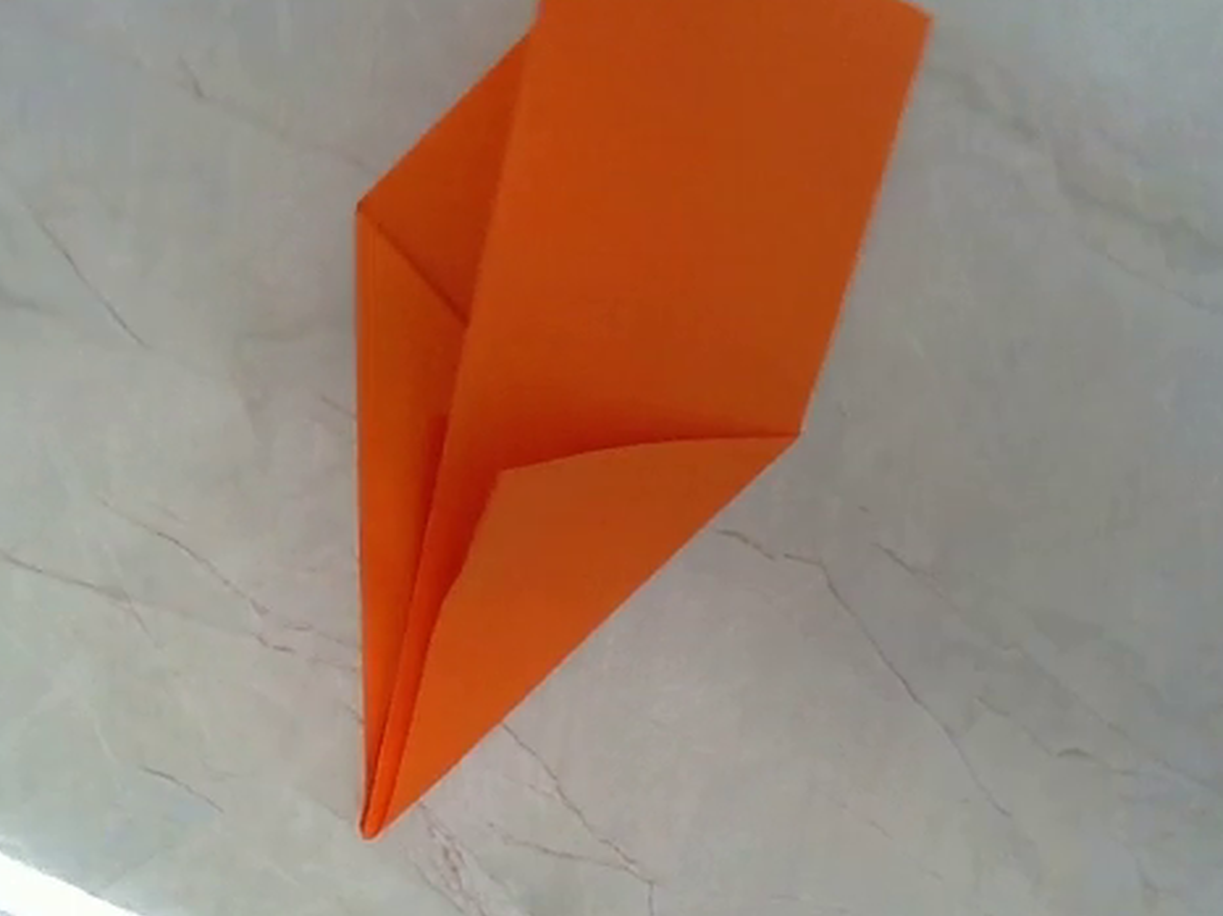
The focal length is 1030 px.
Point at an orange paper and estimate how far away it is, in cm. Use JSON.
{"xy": [607, 255], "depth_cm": 22.2}
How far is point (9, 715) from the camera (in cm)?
20.4
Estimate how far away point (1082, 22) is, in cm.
25.6
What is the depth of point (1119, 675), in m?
0.28
